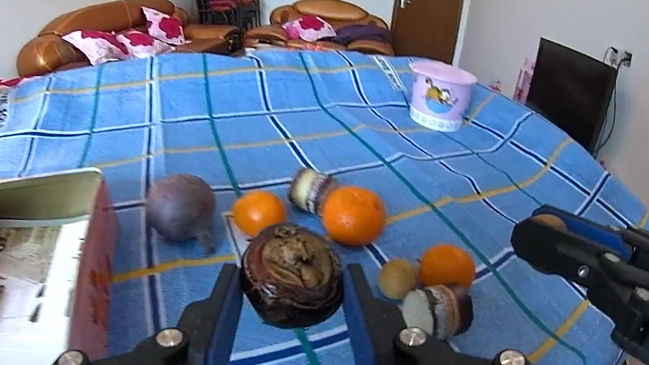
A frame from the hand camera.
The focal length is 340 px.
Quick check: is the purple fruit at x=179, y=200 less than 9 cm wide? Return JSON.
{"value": true}
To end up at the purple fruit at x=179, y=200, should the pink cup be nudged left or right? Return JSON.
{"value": "left"}
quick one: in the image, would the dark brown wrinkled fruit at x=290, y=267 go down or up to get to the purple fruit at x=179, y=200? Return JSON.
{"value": "up"}
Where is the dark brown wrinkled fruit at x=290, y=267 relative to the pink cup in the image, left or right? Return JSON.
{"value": "left"}
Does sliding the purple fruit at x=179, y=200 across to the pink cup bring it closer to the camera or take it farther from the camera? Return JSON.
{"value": "farther"}
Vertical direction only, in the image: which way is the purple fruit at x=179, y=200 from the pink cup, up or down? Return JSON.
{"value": "down"}
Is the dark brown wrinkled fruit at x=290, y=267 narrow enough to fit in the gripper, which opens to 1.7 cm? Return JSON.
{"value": false}
